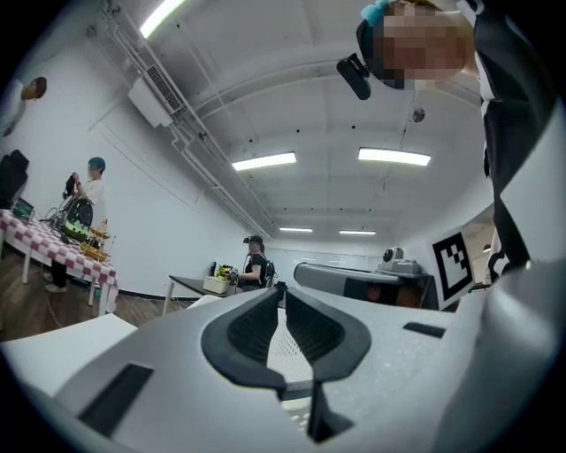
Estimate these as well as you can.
**What's the distance to the spot at pixel column 239, row 165 from the camera position? Tell me briefly.**
The spot at pixel column 239, row 165 sits about 2.25 metres away.

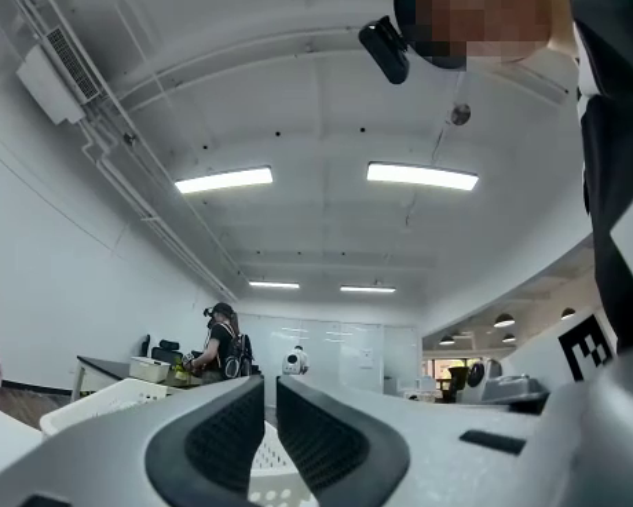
**What's the distance to the spot at pixel column 263, row 258 from the camera position? Tell me briefly.**
The spot at pixel column 263, row 258 sits about 5.14 metres away.

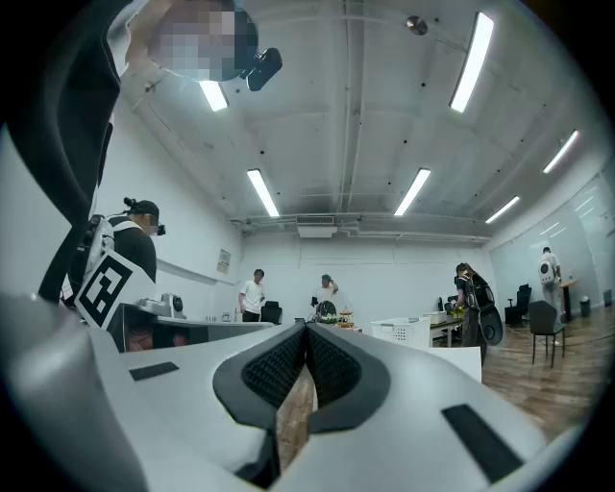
**What's the distance to the spot at pixel column 245, row 263 from the camera position? Tell me briefly.**
The spot at pixel column 245, row 263 sits about 3.94 metres away.

